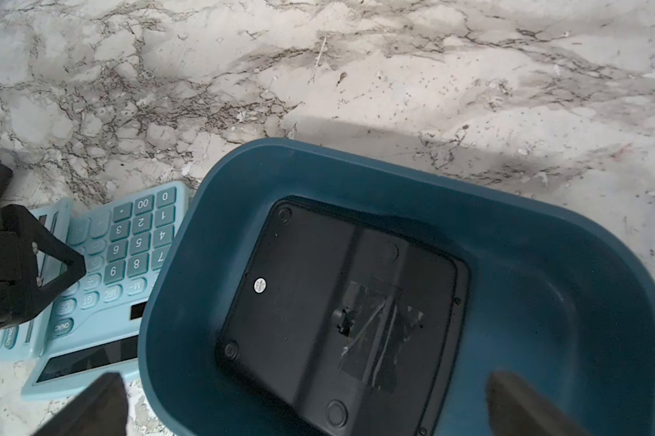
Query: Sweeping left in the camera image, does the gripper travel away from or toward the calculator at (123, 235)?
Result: Toward.
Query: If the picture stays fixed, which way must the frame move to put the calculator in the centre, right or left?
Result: Left.
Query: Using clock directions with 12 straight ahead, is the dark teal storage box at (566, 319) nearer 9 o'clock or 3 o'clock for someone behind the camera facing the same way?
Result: 3 o'clock.
